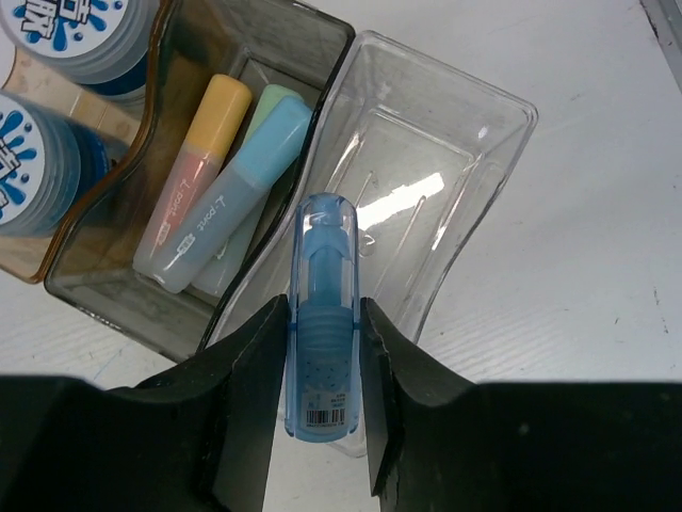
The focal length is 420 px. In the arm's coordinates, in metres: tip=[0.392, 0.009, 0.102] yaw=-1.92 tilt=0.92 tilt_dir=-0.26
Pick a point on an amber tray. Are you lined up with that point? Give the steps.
Amber tray: at (59, 272)
Spot straight below the gripper: (323, 308)
Error right in the image ≈ -0.124 m
Error up in the image ≈ 0.013 m
Image right, in the arm's axes = (cos(yaw), sin(yaw)) = (cos(-1.92), sin(-1.92)) = (-0.342, -0.940)
Image up, in the arm's axes = (-sin(yaw), cos(yaw)) = (0.940, -0.342)
Move = error right × image right + error up × image up = -0.124 × (-0.342, -0.940) + 0.013 × (0.940, -0.342) = (0.055, 0.112) m
New position = tip + move = (0.392, 0.009) + (0.055, 0.112) = (0.447, 0.121) m
Distance to move = √(0.055² + 0.112²) = 0.125 m
Lined up (within 0.02 m)? 0.125 ≥ 0.02, so no
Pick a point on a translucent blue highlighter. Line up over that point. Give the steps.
Translucent blue highlighter: at (324, 277)
Spot straight below the gripper: (323, 308)
Error right in the image ≈ 0.002 m
Error up in the image ≈ 0.011 m
Image right, in the arm's axes = (cos(yaw), sin(yaw)) = (cos(-1.92), sin(-1.92)) = (-0.342, -0.940)
Image up, in the arm's axes = (-sin(yaw), cos(yaw)) = (0.940, -0.342)
Move = error right × image right + error up × image up = 0.002 × (-0.342, -0.940) + 0.011 × (0.940, -0.342) = (0.010, -0.006) m
New position = tip + move = (0.392, 0.009) + (0.010, -0.006) = (0.402, 0.003) m
Distance to move = √(0.010² + (-0.006)²) = 0.012 m
Lined up before moving (within 0.02 m)? 0.012 < 0.02, so yes
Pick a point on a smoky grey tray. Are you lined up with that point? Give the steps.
Smoky grey tray: at (321, 43)
Spot straight below the gripper: (323, 308)
Error right in the image ≈ -0.008 m
Error up in the image ≈ 0.118 m
Image right, in the arm's axes = (cos(yaw), sin(yaw)) = (cos(-1.92), sin(-1.92)) = (-0.342, -0.940)
Image up, in the arm's axes = (-sin(yaw), cos(yaw)) = (0.940, -0.342)
Move = error right × image right + error up × image up = -0.008 × (-0.342, -0.940) + 0.118 × (0.940, -0.342) = (0.114, -0.033) m
New position = tip + move = (0.392, 0.009) + (0.114, -0.033) = (0.506, -0.024) m
Distance to move = √(0.114² + (-0.033)²) = 0.119 m
Lined up (within 0.02 m)? 0.119 ≥ 0.02, so no
